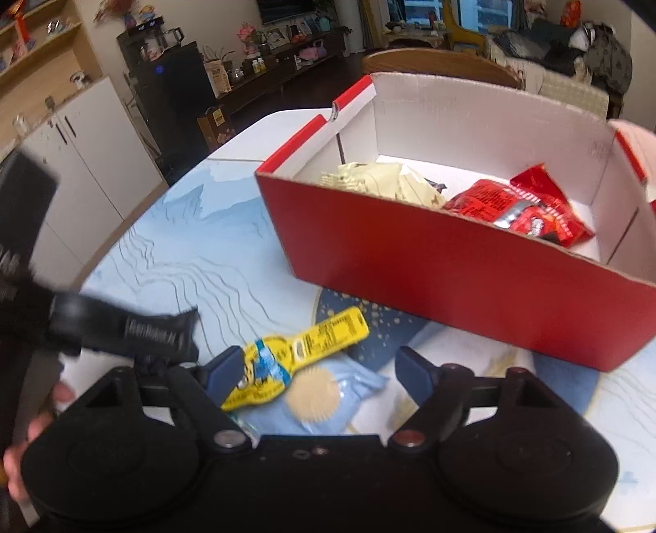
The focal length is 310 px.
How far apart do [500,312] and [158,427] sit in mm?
183

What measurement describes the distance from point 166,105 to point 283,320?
7.126 feet

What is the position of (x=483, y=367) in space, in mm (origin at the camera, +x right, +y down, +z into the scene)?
(111, 60, 183)

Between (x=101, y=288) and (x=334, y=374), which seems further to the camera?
(x=101, y=288)

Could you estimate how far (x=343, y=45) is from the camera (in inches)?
131.07

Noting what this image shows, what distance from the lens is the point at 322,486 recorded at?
0.045 m

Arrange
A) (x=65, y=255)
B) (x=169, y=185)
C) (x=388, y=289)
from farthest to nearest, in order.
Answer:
(x=169, y=185), (x=65, y=255), (x=388, y=289)

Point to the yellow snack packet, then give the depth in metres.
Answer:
(295, 353), 0.190 metres

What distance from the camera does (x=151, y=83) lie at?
1.548 m

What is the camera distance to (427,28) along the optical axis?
2402 mm

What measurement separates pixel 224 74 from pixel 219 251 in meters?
2.484

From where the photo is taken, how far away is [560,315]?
0.135 m

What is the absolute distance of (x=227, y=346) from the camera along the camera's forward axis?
23.2 cm

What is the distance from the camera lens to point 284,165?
19.1cm

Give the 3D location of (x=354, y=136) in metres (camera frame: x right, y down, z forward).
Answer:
(0.032, -0.140, 0.274)

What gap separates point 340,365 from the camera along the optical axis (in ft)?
0.612

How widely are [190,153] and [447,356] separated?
92.30 inches

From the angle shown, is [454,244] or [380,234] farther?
[380,234]
